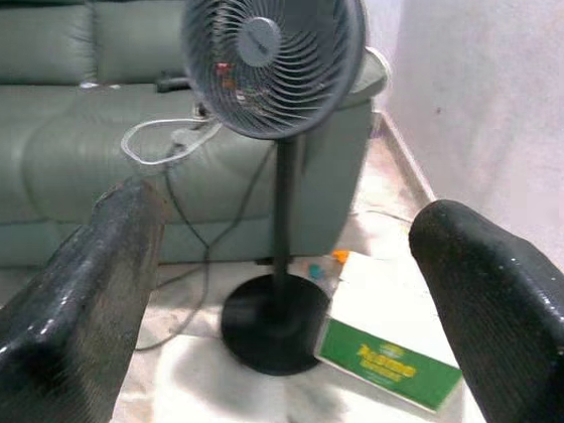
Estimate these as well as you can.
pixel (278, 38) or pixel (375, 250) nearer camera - pixel (278, 38)
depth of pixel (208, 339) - 98.6 cm
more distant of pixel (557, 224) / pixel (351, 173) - pixel (351, 173)
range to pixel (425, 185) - 133.6 cm
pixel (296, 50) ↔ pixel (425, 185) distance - 93.1 cm
